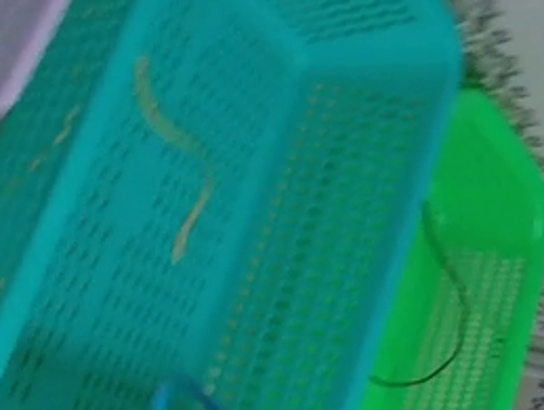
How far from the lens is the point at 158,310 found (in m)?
0.490

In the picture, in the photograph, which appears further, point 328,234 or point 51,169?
point 328,234

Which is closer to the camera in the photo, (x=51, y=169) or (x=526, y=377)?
(x=51, y=169)

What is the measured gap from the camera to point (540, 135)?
2.197ft

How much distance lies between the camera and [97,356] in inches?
18.03

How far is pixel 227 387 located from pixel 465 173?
29.9 cm

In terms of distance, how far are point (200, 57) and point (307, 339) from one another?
7.12 inches

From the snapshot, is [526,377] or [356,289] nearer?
[356,289]

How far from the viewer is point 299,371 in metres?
0.498

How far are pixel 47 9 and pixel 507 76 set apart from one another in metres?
0.415

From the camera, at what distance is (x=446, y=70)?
1.730 feet

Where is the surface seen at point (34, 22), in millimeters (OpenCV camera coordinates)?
(-89, -69, 307)

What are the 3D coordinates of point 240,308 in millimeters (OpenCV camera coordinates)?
(-20, 65, 524)

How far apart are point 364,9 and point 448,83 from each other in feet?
0.238

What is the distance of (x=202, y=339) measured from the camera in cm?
52.2

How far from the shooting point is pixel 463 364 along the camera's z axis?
726 millimetres

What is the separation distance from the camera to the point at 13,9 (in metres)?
0.318
